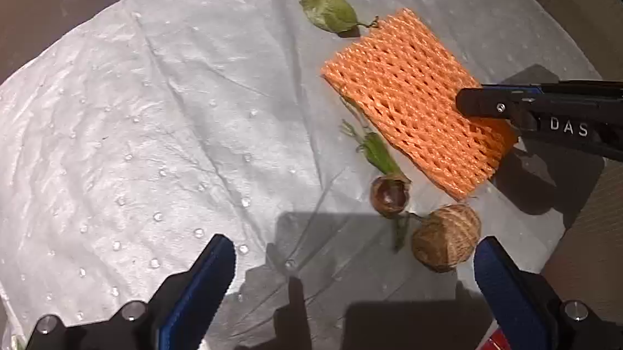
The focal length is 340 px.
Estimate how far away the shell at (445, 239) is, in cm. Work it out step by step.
True size: about 4.1 cm
Edge pixels: (426, 265), (470, 207)
Size in the image = sqrt((470 - 426)^2 + (265 - 207)^2) = 73 px
Distance = focal length * true size / size in the image = 340 * 4.1 / 73 = 19.1 cm
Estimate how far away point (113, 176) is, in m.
0.17
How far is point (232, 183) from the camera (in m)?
0.19
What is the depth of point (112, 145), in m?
0.18
